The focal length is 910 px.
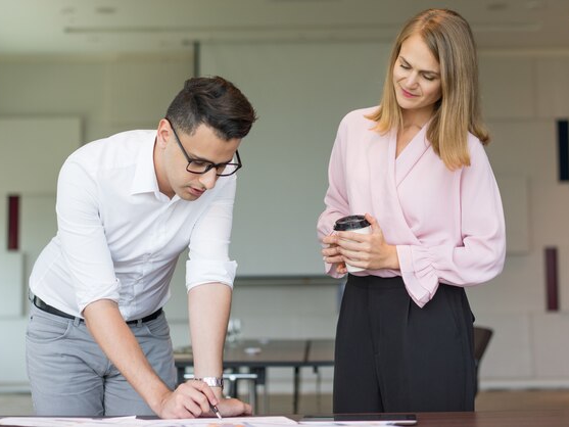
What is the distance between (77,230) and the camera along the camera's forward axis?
2.02 m

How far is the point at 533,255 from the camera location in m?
8.98

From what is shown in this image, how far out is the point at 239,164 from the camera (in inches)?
80.5

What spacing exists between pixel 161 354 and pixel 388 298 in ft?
2.08

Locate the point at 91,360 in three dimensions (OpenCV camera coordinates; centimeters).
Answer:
(-47, 36, 221)

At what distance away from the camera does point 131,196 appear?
209cm

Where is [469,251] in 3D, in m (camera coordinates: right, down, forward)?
(0.42, 0.09, 2.08)

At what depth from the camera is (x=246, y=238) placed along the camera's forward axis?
853cm

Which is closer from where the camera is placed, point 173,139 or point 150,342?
point 173,139

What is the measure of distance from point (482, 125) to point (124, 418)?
43.2 inches

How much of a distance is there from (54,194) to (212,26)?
2442 mm

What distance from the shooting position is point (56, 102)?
923cm

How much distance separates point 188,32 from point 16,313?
326 cm

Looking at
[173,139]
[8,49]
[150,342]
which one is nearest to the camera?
[173,139]

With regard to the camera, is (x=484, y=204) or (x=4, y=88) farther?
(x=4, y=88)

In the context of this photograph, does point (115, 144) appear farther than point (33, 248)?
No

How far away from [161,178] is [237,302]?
687 centimetres

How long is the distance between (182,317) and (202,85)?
7.21 m

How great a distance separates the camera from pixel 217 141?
6.20 ft

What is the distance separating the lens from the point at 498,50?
29.6 feet

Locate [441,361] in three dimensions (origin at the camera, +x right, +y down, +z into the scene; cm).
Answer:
(36, 34, 207)

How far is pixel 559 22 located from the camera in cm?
807

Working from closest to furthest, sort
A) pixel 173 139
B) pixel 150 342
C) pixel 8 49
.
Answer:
pixel 173 139 < pixel 150 342 < pixel 8 49
